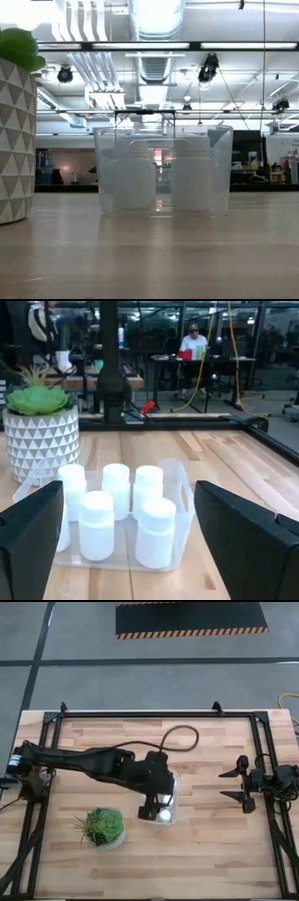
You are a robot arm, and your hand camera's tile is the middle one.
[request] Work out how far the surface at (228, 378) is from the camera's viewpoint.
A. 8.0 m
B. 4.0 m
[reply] B.
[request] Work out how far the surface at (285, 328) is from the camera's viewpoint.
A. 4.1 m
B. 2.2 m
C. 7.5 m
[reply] A.
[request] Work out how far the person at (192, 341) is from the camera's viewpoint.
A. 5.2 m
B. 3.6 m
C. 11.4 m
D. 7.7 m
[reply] B.
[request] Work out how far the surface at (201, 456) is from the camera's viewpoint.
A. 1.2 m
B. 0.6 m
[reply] B.
